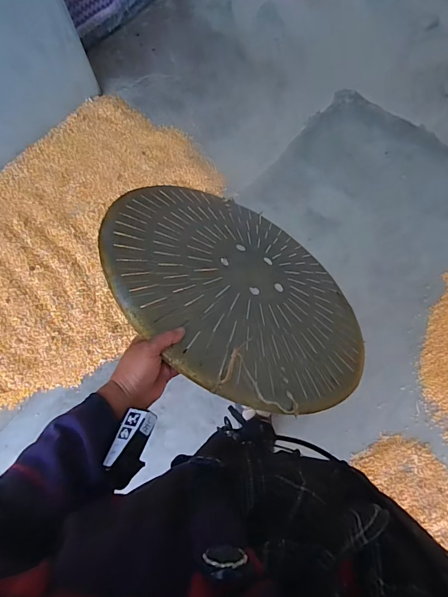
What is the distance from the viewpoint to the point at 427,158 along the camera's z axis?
64.22 inches

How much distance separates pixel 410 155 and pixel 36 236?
5.290 ft

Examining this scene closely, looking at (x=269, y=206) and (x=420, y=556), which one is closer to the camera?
(x=420, y=556)

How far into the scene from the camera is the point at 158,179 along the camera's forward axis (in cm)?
157.8

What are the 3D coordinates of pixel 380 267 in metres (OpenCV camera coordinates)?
(0.592, -0.117, 1.411)

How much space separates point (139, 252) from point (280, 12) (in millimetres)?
1907

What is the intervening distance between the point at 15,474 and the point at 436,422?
51.47 inches

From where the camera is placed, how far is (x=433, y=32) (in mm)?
1854

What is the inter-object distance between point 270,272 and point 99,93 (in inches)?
58.62

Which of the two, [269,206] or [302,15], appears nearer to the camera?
[269,206]

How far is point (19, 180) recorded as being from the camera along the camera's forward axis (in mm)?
1575

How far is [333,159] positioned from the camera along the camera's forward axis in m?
1.65

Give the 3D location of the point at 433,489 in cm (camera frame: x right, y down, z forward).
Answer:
(67.3, 61.3, 118.9)

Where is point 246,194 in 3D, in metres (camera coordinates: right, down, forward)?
(0.099, -0.451, 1.623)

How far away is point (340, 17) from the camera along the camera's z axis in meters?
1.85

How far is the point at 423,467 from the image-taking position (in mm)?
1208

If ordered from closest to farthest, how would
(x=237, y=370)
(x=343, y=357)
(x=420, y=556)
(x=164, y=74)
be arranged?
(x=420, y=556) → (x=237, y=370) → (x=343, y=357) → (x=164, y=74)

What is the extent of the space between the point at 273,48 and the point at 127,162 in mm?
951

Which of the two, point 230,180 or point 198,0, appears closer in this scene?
point 230,180

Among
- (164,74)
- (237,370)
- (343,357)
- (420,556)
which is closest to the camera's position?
(420,556)

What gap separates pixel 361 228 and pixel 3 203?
1436 mm

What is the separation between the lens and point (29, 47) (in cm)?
141.6

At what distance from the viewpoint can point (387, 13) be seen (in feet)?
6.11
